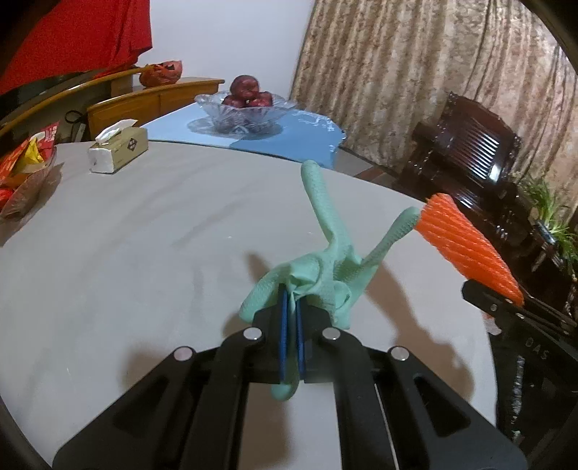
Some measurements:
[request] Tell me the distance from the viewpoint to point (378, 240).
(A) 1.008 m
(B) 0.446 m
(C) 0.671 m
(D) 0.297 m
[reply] (D) 0.297 m
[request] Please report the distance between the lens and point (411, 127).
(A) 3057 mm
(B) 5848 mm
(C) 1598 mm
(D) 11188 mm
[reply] (C) 1598 mm
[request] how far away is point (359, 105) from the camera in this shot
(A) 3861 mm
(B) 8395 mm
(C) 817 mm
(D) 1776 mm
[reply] (D) 1776 mm
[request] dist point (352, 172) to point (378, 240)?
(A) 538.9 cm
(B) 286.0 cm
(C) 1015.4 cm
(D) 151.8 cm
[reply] (D) 151.8 cm
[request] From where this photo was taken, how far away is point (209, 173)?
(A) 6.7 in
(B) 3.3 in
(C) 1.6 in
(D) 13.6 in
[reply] (D) 13.6 in
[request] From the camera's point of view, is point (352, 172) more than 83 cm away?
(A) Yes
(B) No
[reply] (A) Yes
